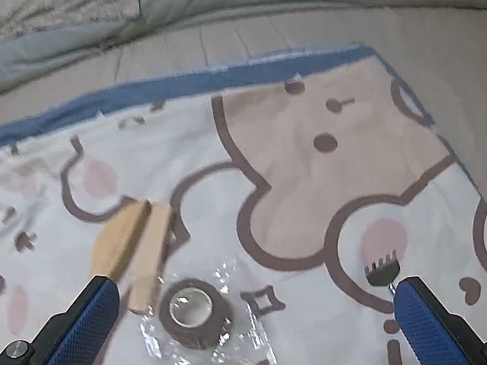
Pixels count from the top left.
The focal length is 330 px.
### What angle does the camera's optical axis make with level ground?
around 50°

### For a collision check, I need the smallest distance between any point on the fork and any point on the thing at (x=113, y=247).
around 18 centimeters

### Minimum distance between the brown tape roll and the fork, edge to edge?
around 10 centimeters

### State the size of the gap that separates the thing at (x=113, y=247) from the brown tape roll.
around 5 centimeters

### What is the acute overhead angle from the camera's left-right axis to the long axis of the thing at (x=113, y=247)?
around 73°

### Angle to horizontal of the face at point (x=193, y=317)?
around 1°

